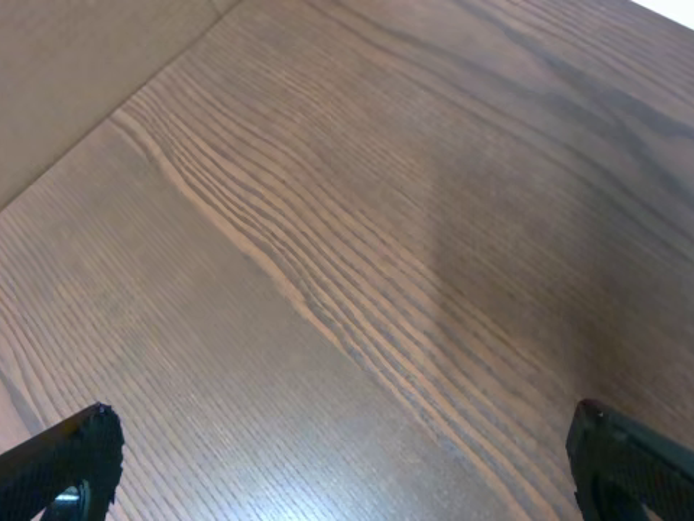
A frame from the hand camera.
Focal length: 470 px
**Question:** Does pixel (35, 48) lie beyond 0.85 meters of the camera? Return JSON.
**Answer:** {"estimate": false}

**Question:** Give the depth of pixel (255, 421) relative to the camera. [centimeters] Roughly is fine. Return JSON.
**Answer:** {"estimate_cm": 30}

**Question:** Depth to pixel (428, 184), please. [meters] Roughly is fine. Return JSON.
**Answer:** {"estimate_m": 0.34}

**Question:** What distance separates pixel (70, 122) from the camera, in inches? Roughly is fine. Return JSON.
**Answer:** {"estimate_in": 15}

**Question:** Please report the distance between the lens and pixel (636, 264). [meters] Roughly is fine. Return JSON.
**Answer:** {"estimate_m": 0.30}

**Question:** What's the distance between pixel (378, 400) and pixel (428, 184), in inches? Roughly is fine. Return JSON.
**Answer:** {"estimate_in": 6}

